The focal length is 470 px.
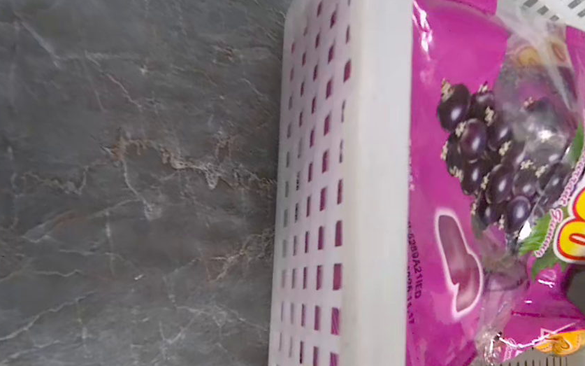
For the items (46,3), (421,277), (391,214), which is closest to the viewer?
(391,214)

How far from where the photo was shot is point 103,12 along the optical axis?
0.576 ft

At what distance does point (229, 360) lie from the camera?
0.586ft

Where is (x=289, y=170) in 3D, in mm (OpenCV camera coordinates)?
(0, -4, 185)

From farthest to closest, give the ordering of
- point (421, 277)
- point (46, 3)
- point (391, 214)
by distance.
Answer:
point (46, 3)
point (421, 277)
point (391, 214)

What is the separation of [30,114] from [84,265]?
0.045 m

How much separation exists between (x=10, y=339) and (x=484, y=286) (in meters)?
0.152

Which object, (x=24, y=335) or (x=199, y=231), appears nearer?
(x=24, y=335)

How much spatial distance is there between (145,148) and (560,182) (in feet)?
0.512

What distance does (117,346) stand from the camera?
0.160 meters

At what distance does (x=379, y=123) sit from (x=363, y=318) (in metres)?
0.035

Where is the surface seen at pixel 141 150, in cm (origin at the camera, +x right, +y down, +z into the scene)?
(-5.0, -0.9, 17.5)

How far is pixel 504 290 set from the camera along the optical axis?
0.565 feet

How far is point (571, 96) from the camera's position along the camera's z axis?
17.4 centimetres

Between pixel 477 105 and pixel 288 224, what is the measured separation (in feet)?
0.260

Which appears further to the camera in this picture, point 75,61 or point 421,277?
point 75,61

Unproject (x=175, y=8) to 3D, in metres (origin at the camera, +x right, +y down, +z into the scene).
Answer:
(-0.041, -0.058, 0.190)

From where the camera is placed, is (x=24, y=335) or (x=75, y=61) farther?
(x=75, y=61)

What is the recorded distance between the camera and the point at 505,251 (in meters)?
0.169

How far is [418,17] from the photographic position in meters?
0.149

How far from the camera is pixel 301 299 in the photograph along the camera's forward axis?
6.00 inches

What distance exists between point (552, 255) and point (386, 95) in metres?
0.140

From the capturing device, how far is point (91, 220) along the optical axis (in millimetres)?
163
